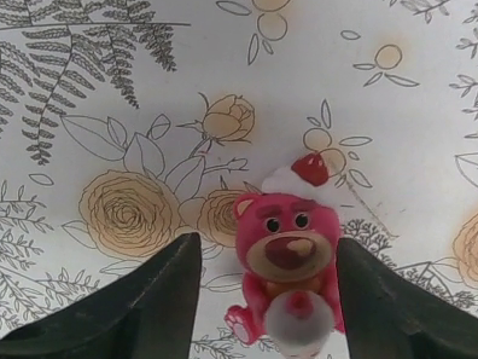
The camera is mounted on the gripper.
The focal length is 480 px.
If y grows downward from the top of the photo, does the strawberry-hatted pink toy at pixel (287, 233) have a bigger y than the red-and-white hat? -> yes
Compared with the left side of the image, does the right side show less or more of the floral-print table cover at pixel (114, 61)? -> less
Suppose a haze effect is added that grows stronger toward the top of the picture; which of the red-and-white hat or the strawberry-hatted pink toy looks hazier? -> the red-and-white hat
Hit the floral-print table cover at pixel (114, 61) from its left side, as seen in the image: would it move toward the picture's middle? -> yes
